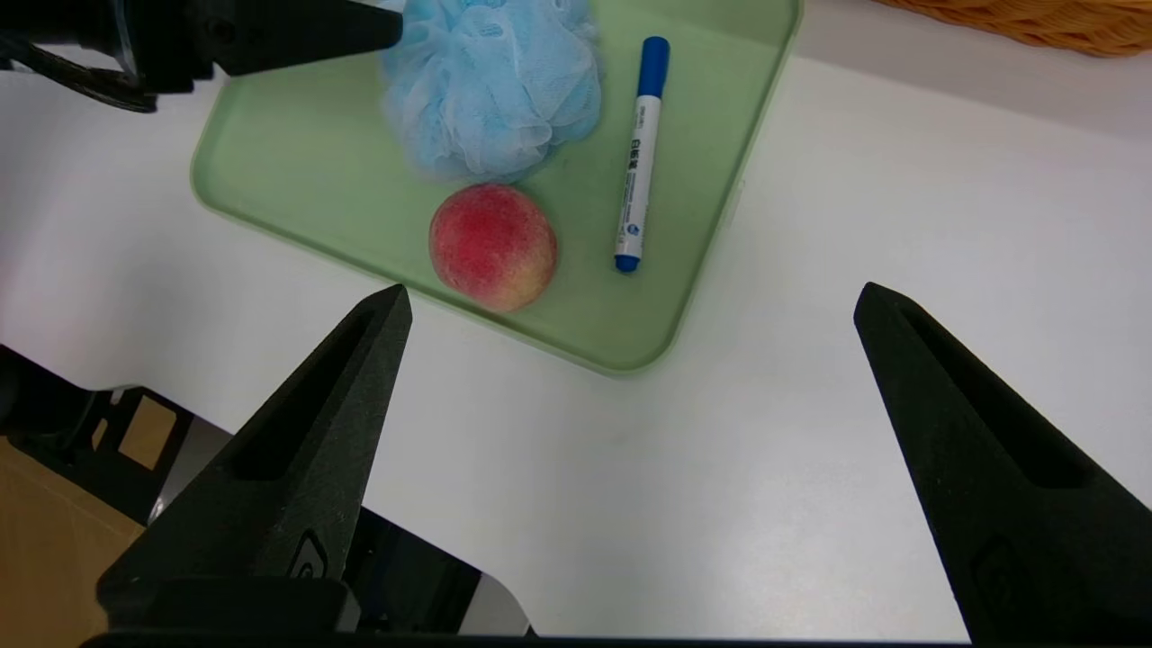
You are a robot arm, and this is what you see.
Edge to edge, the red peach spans 74mm.
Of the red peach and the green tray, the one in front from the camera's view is the red peach.
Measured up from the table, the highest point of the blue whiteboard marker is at 19mm.
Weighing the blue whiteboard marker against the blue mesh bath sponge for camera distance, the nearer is the blue mesh bath sponge.
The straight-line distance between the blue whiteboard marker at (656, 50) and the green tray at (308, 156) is 257mm.
